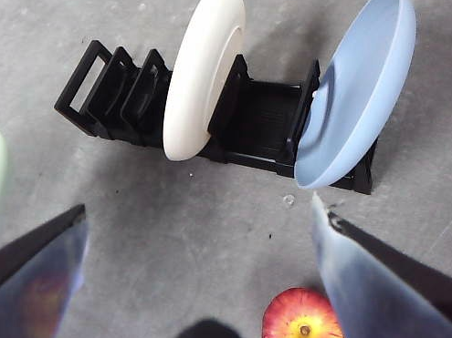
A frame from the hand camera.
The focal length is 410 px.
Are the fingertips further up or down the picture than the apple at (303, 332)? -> The fingertips are further up in the picture.
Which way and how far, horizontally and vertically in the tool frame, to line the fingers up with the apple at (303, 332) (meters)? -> It's 0.081m to the right and 0.195m down.
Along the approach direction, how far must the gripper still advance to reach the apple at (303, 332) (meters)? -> Approx. 0.137m.
